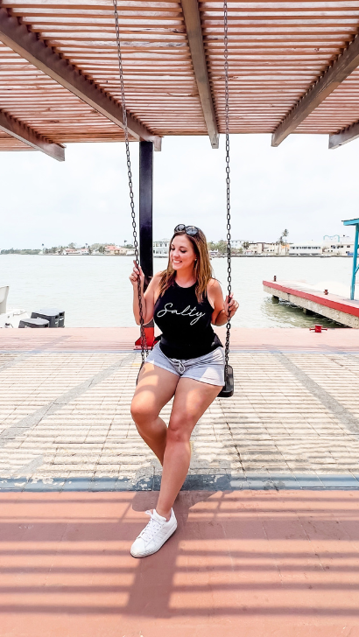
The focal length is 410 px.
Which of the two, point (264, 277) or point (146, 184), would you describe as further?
point (264, 277)

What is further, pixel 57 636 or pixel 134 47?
pixel 134 47

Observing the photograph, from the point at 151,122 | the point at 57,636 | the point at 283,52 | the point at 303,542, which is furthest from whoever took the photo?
the point at 151,122

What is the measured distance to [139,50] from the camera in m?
3.33

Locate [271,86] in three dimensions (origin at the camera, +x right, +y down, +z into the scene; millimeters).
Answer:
(926, -2363, 4114)

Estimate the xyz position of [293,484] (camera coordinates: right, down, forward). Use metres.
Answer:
(0.73, 1.06, 2.72)

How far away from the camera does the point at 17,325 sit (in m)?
12.1

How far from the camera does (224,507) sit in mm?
2476

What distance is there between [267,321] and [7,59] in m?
15.4

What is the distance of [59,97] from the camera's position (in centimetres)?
442

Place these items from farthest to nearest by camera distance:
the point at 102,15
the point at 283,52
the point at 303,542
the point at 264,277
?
1. the point at 264,277
2. the point at 283,52
3. the point at 102,15
4. the point at 303,542

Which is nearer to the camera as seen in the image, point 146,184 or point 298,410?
point 298,410

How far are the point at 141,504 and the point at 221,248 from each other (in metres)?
28.6

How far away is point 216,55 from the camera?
3.50 metres

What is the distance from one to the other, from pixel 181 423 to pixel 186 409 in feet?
0.26

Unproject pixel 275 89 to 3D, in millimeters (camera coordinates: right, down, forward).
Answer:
(992, -2379, 4209)

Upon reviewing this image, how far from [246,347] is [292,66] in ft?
12.7

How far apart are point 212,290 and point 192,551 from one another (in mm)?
1407

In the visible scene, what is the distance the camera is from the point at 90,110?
4860mm

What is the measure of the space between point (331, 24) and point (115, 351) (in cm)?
457

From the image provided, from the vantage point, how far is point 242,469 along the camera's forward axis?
114 inches

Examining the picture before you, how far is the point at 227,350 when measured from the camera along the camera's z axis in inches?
103

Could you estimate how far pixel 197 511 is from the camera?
96.3 inches
